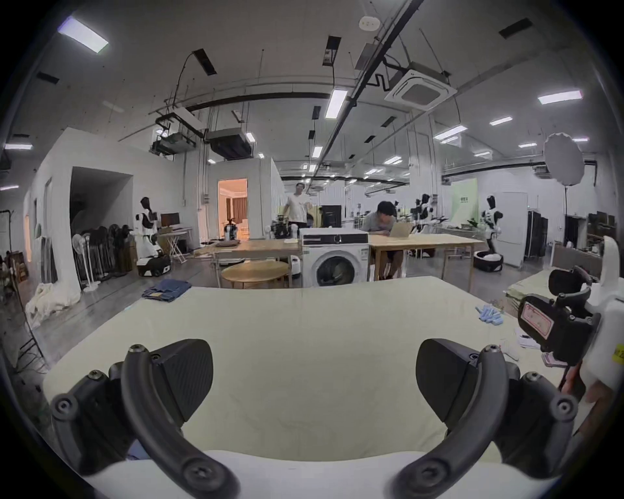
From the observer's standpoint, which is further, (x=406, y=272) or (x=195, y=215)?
(x=195, y=215)

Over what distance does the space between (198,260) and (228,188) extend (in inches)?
124.57

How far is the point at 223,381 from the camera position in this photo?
15.20 inches

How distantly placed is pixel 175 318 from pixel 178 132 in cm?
550.3

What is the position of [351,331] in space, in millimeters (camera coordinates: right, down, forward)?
(151, 312, 655)

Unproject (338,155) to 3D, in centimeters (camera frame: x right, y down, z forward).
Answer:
(130.5, -467.5, 833.2)

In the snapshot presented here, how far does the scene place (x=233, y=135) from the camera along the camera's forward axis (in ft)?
13.795

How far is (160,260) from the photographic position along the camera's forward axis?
2.770 m

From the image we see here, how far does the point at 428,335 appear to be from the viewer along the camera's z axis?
56.2 cm

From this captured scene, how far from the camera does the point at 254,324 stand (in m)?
0.701

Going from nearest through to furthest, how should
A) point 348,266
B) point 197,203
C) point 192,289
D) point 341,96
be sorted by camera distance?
point 192,289
point 348,266
point 341,96
point 197,203

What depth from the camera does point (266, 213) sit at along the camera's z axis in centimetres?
618.7

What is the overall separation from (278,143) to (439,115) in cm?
743.9

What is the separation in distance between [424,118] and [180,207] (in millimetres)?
9450

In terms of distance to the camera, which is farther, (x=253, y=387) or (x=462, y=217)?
(x=462, y=217)

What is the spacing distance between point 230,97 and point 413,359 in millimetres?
4778

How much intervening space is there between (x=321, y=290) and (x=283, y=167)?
27.861 ft

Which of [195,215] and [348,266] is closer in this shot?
[348,266]

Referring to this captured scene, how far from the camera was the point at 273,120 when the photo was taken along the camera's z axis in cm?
641.1

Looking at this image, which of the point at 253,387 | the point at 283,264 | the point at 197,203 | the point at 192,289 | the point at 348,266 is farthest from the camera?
the point at 197,203

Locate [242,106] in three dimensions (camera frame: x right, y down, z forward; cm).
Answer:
(-254.6, -525.3, 512.5)

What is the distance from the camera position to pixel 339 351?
54.7cm

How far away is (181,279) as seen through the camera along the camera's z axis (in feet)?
8.831
